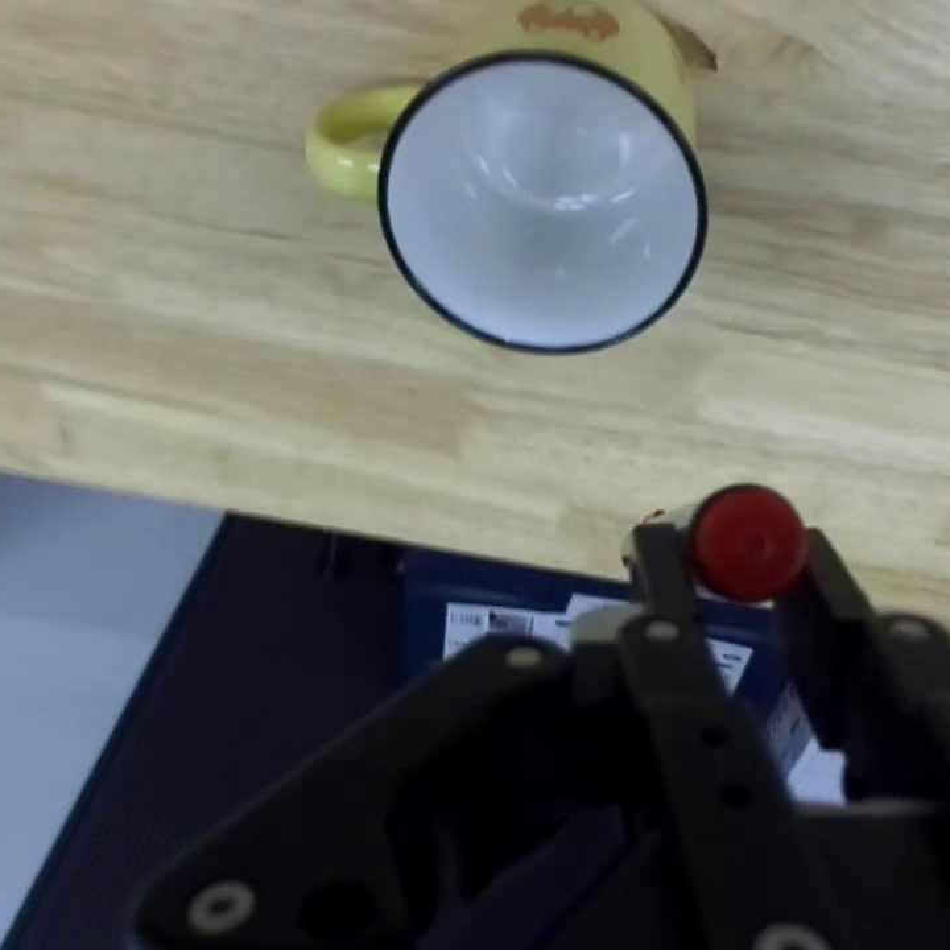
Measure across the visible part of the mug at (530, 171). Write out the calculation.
Physical size ≈ 9.8 cm
Edge pixels: (463, 55), (627, 336)
Size in pixels = √((627 - 463)² + (336 - 55)²) = 325 px
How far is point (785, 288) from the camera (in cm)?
39.2
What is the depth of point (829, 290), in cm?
39.0
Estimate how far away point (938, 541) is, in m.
0.481
